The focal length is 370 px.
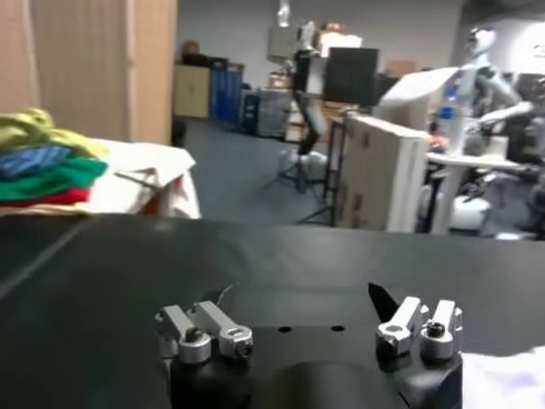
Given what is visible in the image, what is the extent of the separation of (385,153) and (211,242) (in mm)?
1065

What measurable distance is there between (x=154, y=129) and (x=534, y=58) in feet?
20.59

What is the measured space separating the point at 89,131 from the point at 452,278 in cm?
207.9

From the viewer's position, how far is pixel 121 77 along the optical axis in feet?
6.45

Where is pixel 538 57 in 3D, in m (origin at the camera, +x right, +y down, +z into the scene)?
(4.311, -2.375, 5.645)

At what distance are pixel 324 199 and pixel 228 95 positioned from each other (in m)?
3.93

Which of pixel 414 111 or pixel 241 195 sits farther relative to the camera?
pixel 241 195

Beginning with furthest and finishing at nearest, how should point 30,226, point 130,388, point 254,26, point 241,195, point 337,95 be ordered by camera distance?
point 254,26, point 241,195, point 337,95, point 30,226, point 130,388

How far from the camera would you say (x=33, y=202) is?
0.59 m

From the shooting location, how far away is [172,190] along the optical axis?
117.0 cm

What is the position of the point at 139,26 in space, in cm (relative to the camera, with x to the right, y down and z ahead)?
(-71.2, -95.4, 197.9)

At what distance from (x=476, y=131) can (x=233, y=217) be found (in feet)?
6.43

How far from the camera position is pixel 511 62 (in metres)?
5.73

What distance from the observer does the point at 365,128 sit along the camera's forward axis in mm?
1669

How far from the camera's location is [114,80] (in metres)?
1.97

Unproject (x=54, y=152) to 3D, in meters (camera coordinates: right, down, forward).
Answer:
(-0.387, -0.092, 0.663)

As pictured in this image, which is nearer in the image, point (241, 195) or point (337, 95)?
point (337, 95)

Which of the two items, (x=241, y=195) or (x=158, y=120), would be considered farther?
(x=241, y=195)

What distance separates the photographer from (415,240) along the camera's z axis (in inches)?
24.04

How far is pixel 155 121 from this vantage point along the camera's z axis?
2.36 meters

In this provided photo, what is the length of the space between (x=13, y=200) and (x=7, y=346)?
331 mm

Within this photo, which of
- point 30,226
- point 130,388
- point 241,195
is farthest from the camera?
point 241,195

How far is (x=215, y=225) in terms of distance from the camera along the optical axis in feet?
2.00
